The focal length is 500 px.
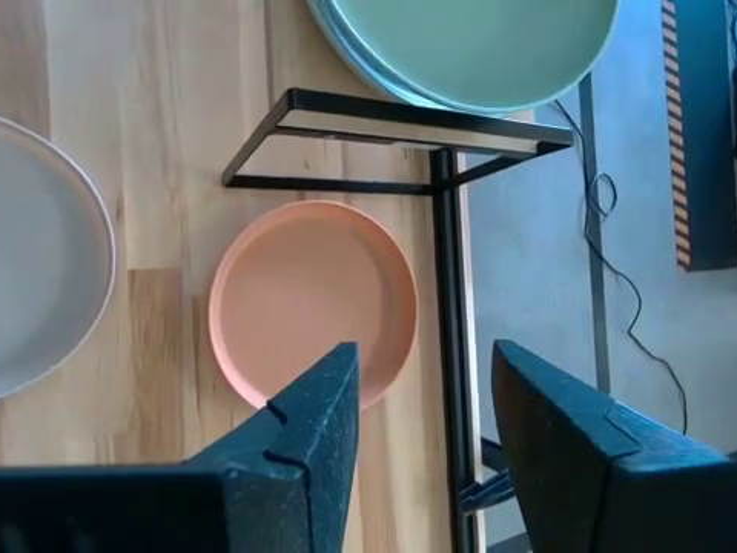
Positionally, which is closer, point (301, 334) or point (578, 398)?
point (578, 398)

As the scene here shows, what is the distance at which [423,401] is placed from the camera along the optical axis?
19.18 inches

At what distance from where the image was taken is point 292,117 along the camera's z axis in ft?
0.838

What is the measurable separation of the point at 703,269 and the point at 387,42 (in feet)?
8.145

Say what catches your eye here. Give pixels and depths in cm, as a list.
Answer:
- salmon pink plate (312, 300): 43.8 cm

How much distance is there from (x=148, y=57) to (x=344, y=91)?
19.5 centimetres

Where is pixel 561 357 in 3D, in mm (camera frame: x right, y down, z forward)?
(702, 293, 1787)

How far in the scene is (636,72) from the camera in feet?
6.717

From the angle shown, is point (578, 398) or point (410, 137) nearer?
point (578, 398)

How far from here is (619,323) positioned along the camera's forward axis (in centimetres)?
194.5

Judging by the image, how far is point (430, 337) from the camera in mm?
494

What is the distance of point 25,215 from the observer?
34.2cm

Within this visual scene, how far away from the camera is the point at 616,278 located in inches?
76.50

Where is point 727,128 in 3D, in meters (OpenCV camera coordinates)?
(1.741, -0.719, 2.343)

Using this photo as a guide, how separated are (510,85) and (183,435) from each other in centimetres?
34.4

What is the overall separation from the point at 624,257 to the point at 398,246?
5.973ft

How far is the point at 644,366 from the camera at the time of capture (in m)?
2.010

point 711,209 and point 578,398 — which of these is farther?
point 711,209
